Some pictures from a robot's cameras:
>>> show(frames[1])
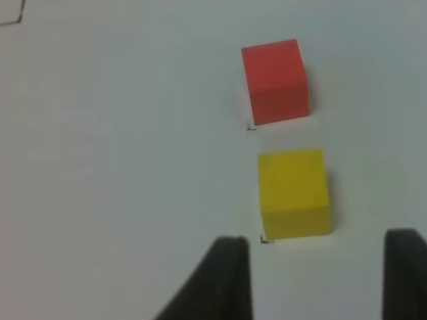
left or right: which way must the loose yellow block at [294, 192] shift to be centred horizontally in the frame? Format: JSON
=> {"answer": "left"}
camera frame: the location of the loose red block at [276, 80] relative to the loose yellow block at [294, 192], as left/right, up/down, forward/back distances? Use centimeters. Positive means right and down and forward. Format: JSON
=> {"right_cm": -1.2, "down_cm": -6.8, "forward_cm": 5.4}
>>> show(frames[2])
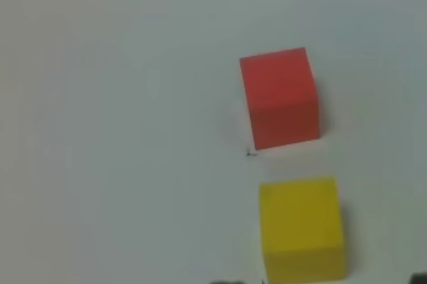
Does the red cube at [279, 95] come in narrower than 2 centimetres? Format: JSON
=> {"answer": false}
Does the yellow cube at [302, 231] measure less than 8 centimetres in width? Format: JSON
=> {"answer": true}
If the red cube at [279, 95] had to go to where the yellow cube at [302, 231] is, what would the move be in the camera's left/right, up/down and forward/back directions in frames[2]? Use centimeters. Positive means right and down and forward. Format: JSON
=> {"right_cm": 1.2, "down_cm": 7.0, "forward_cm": -5.4}
